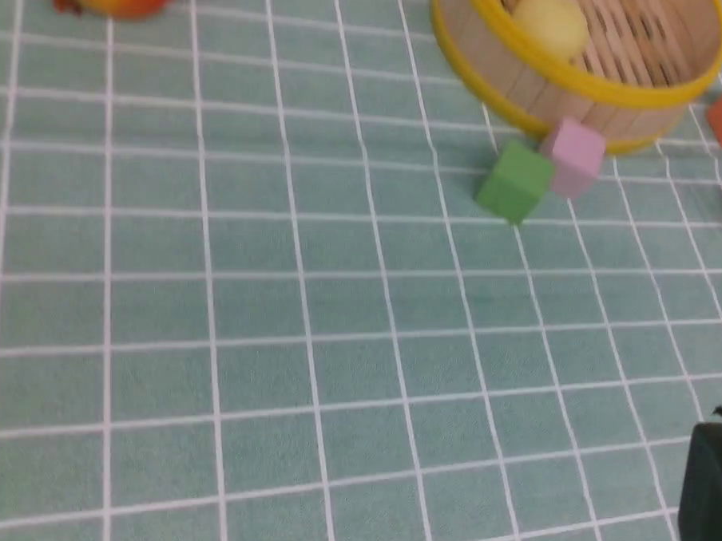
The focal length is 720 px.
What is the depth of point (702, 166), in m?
0.55
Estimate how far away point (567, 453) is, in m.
0.41
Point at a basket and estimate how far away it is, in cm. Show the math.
Position in the image: (646, 69)
Endpoints: (461, 76), (716, 76)
Apparent size = 716 − 461 = 255 px
Physical size ≈ 17.7 cm
Distance from the camera = focal length × physical size ÷ apparent size = 720 × 17.7 ÷ 255 = 50.0 cm
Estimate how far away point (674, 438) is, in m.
0.43
